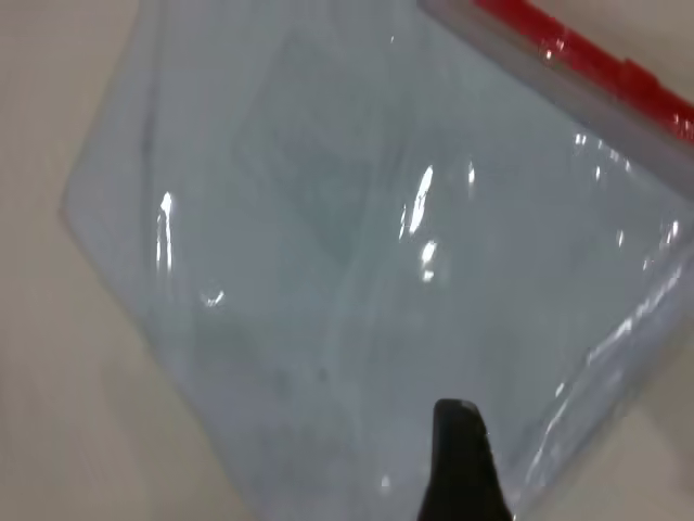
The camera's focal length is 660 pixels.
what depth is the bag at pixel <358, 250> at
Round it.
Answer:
0.28 m.
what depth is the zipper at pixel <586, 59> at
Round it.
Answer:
0.23 m.
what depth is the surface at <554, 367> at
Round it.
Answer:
0.23 m.
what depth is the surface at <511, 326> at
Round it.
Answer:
0.24 m.
